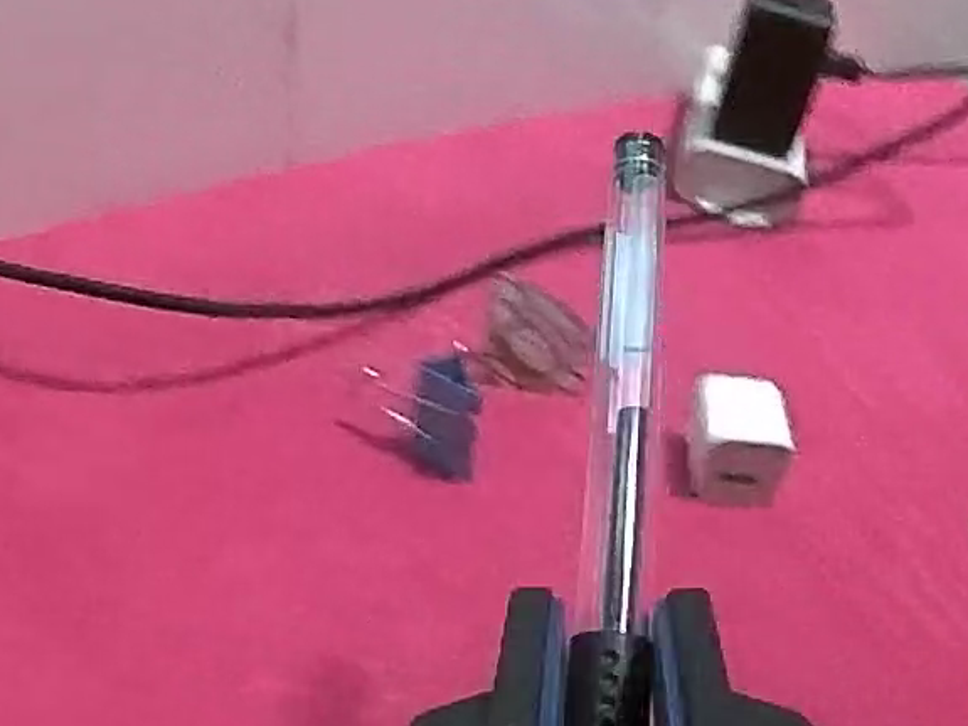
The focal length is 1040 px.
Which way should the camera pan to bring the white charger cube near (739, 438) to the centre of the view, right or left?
Right
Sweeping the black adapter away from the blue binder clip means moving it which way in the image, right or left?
Right
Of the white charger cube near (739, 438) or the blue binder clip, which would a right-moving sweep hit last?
The white charger cube
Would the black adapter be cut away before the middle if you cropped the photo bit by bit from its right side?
Yes
